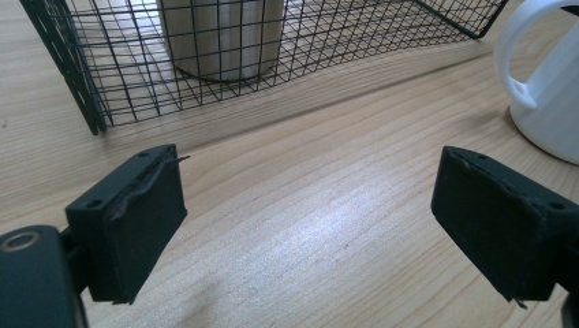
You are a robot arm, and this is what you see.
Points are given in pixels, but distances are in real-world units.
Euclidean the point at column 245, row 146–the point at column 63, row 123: 110 millimetres
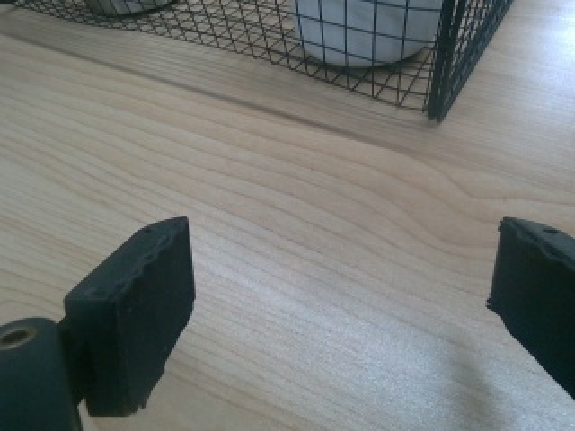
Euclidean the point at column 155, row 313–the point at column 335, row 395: 65 millimetres
